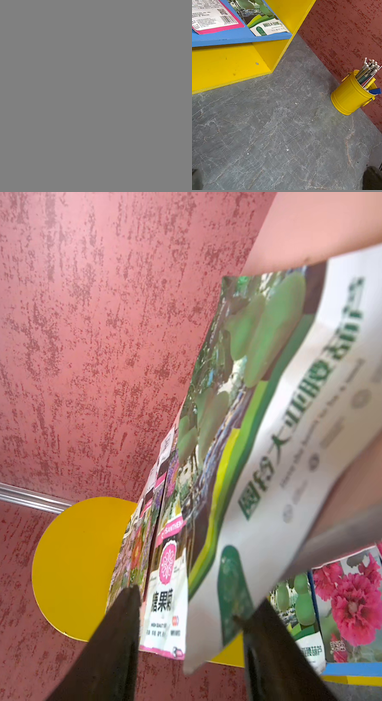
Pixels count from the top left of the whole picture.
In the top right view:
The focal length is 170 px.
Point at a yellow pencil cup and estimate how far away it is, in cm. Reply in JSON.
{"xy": [350, 95], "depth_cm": 52.7}
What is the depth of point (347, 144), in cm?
49.0
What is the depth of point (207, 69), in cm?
40.9
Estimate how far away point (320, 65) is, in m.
0.692
